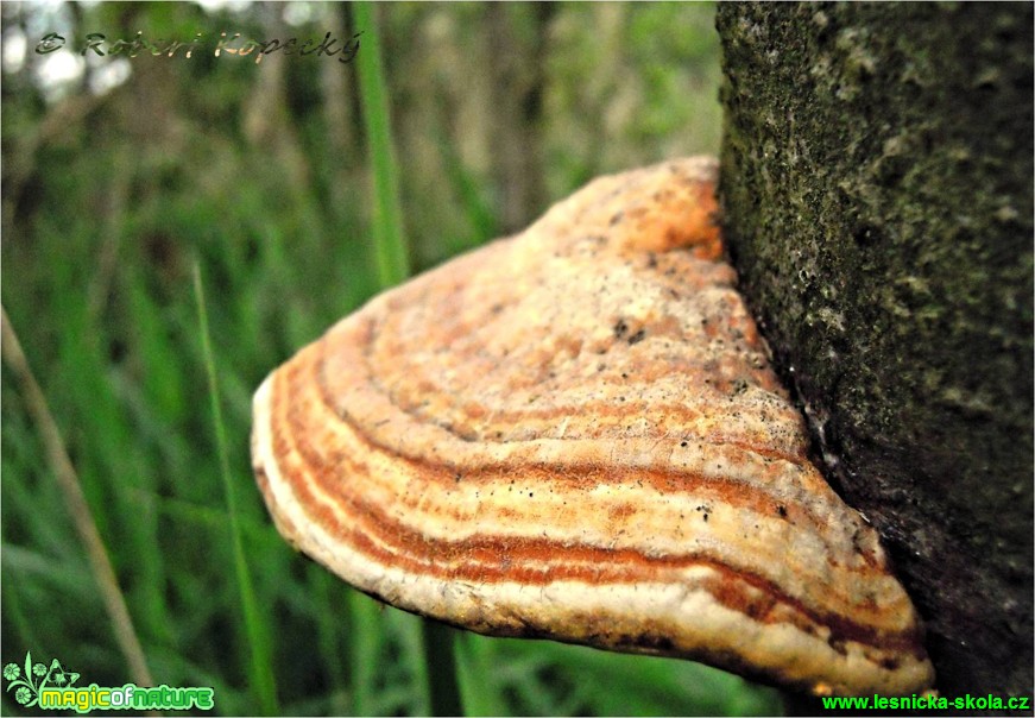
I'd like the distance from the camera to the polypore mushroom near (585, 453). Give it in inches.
6.7 inches from the camera.
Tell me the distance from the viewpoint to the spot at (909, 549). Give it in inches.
6.5 inches, roughly.
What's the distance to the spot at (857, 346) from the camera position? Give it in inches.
I'd estimate 6.5 inches.
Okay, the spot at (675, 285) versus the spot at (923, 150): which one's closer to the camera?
Going with the spot at (923, 150).
